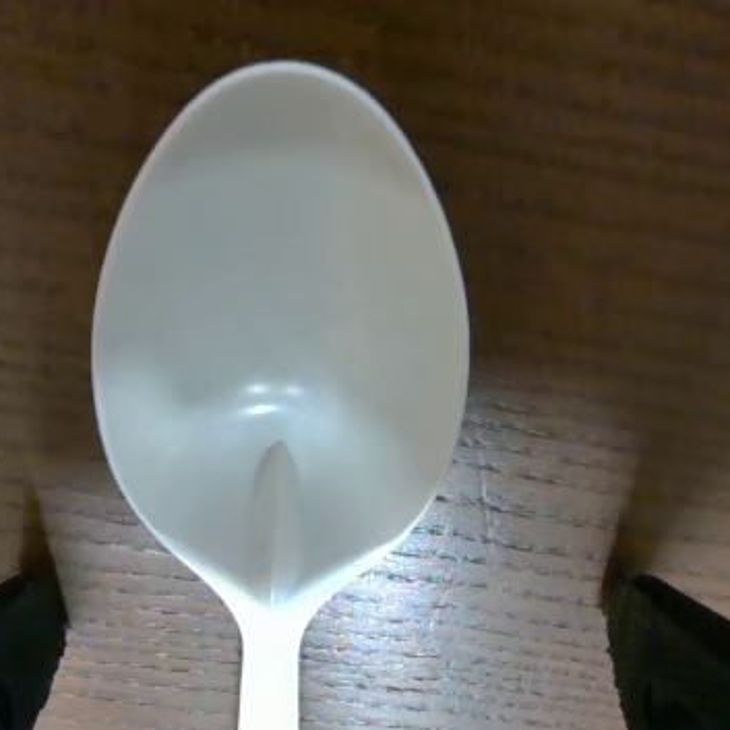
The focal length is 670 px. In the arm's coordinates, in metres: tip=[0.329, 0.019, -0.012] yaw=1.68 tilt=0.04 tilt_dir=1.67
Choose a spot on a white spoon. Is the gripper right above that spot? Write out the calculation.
White spoon: pixel (282, 331)
Going straight down, the gripper lands at: (319, 610)
Offset right in the image ≈ -0.004 m
Offset up in the image ≈ 0.045 m
Image right, in the arm's axes = (cos(yaw), sin(yaw)) = (cos(1.68), sin(1.68)) = (-0.109, 0.994)
Image up, in the arm's axes = (-sin(yaw), cos(yaw)) = (-0.994, -0.109)
Move = offset right * image right + offset up * image up = -0.004 * (-0.109, 0.994) + 0.045 * (-0.994, -0.109) = (-0.044, -0.009) m
New position = tip + move = (0.329, 0.019) + (-0.044, -0.009) = (0.285, 0.010) m
Distance to move = sqrt((-0.044)^2 + (-0.009)^2) = 0.045 m
Lined up (within 0.02 m)? 0.045 >= 0.02, so no
